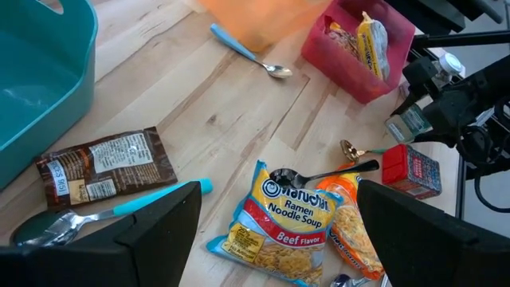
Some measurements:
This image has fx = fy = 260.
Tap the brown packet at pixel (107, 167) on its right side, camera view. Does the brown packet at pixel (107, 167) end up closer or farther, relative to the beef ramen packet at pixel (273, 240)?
farther
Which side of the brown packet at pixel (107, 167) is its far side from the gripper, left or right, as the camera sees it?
left
